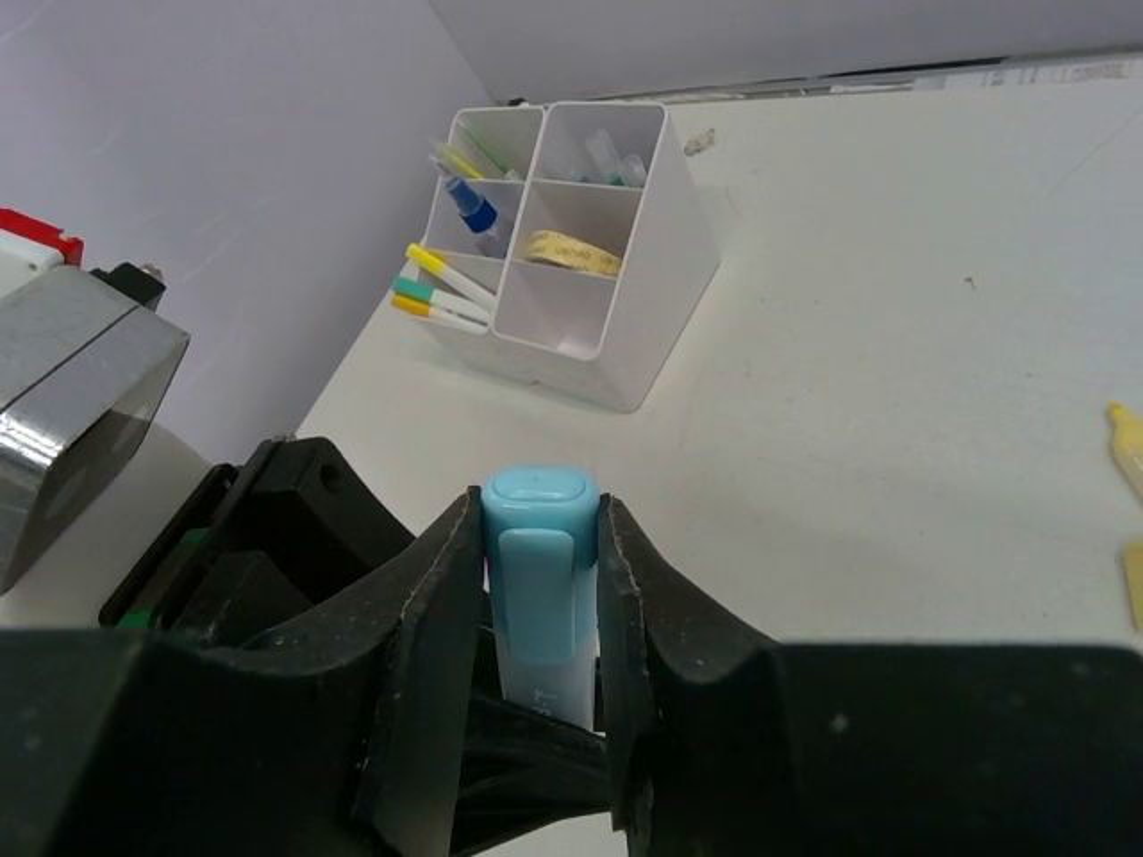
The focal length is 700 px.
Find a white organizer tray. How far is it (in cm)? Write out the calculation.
Pixel: (600, 349)
Opposite edges: (535, 382), (609, 105)
Apparent size = √((609 − 535)² + (382 − 105)²) = 287 px
True size ≈ 18.8 cm
Distance from the camera = focal length × true size / apparent size = 700 × 18.8 / 287 = 45.9 cm
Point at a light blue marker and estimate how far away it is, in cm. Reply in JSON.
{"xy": [542, 543], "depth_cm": 13.3}
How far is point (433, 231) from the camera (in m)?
0.529
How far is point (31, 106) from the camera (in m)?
0.489
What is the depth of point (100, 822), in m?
0.031
